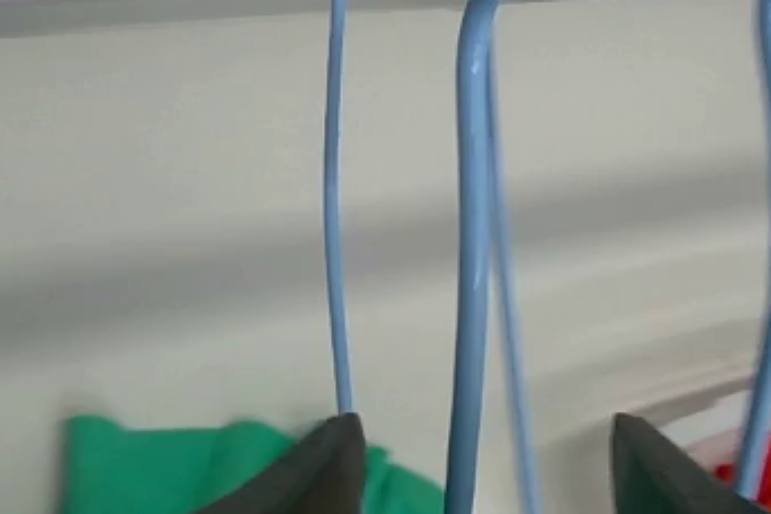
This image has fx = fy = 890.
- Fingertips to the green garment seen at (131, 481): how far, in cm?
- ~36 cm.
